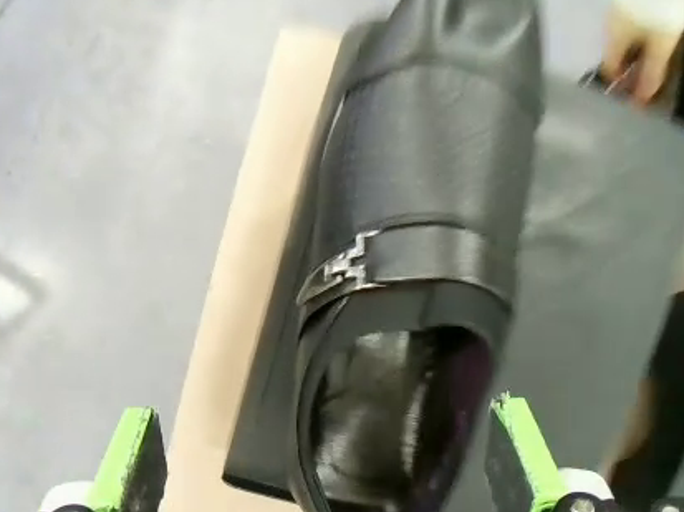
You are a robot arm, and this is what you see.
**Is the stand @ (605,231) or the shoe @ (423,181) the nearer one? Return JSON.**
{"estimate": "shoe"}

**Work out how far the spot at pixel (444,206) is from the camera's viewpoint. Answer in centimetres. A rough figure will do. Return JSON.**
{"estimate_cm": 22}

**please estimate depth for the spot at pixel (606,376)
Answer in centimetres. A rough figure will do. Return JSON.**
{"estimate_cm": 31}

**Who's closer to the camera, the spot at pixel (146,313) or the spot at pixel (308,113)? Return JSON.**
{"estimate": "spot at pixel (308,113)"}

